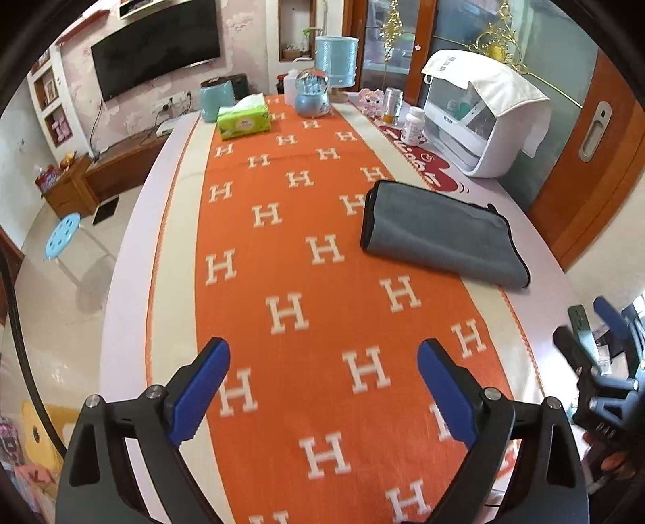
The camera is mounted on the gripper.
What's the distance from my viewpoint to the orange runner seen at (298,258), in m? 0.342 m
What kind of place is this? A room in a home
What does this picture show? A gripper with two dark, blue-padded jaws reaches over a long table in a home, where a folded grey case and several household items sit on a patterned runner and around it.
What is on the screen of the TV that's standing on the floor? The TV is mounted on the wall, not standing on the floor, and its screen is dark.
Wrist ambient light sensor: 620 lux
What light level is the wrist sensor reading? The wrist sensor reads 620 lux.
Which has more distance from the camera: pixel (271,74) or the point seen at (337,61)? pixel (271,74)
